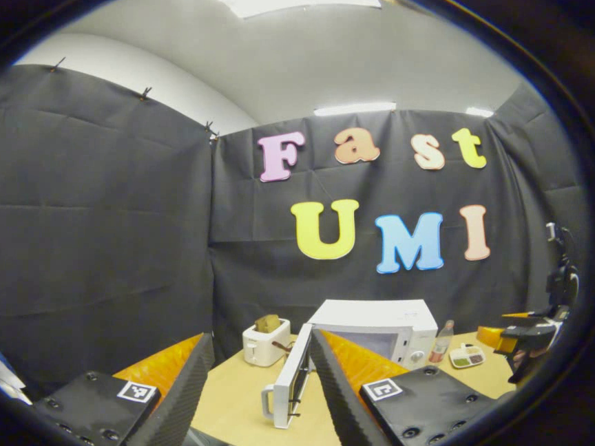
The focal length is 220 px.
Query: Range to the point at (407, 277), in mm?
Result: About 1004 millimeters
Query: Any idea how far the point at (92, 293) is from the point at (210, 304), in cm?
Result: About 70.2 centimeters
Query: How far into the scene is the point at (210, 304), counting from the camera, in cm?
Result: About 111.5 centimeters
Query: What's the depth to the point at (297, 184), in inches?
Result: About 48.5 inches
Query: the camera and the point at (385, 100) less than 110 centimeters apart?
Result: Nope
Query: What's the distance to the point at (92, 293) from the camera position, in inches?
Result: About 20.1 inches
